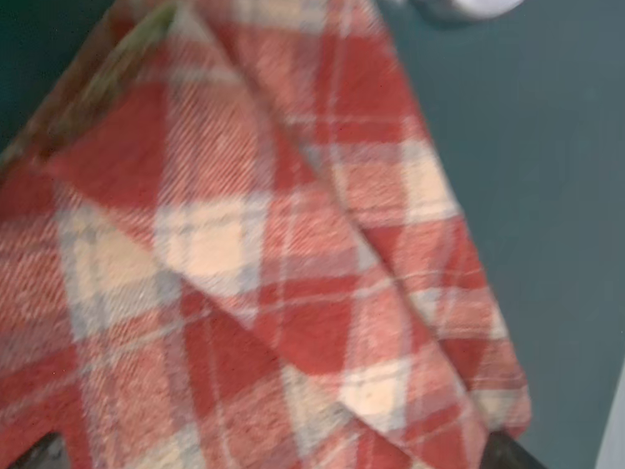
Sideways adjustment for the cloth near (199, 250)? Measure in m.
0.029 to the left
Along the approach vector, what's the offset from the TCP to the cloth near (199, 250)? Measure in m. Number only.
0.077
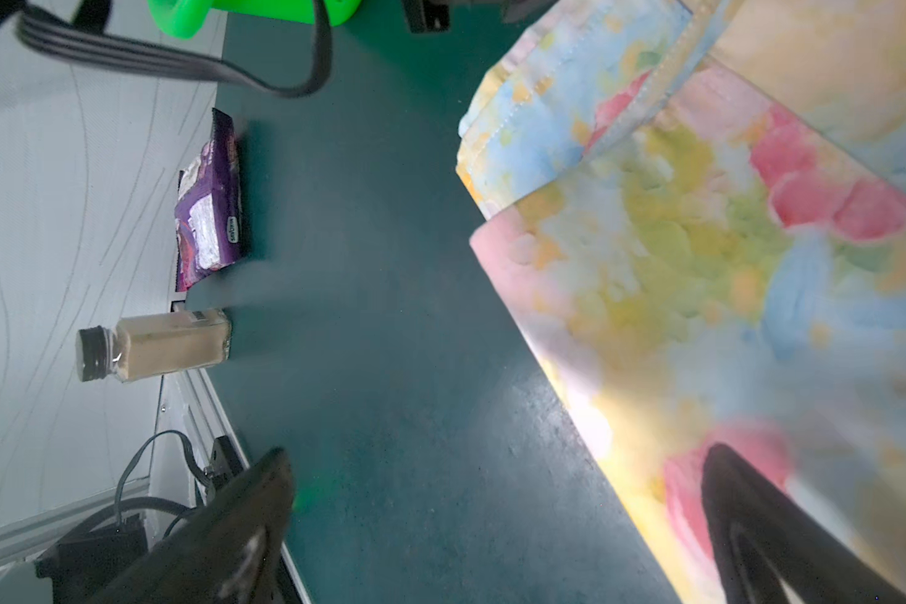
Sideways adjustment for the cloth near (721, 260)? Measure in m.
0.072 to the right
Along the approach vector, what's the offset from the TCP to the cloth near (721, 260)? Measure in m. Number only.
0.048
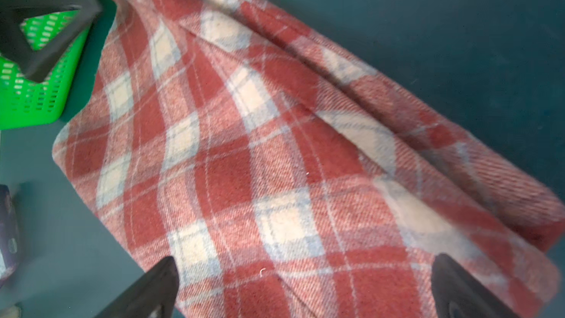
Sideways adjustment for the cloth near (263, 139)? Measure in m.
0.024 to the left
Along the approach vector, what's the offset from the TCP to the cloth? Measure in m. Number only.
0.099
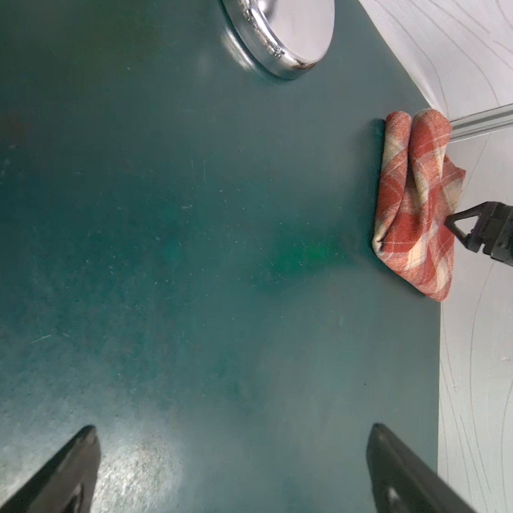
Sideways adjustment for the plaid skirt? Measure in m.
0.234 to the right
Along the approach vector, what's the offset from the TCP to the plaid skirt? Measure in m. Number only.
0.329
